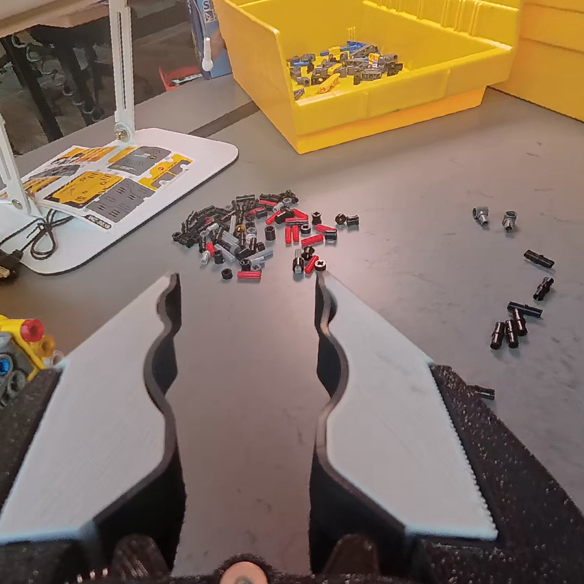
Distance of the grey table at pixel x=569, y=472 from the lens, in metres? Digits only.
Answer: 0.178
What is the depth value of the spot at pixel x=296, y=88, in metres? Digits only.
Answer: 0.525
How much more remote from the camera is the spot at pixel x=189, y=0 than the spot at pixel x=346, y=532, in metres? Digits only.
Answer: 0.481
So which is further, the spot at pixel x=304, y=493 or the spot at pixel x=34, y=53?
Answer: spot at pixel x=34, y=53
